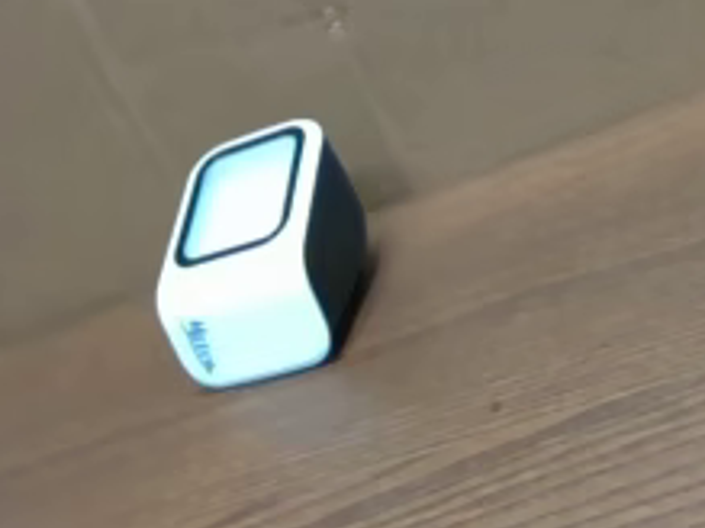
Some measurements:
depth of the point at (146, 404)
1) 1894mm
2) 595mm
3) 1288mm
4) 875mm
2
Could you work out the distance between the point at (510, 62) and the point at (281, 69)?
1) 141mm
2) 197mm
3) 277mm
1
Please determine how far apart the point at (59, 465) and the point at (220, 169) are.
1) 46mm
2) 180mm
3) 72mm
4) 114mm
2
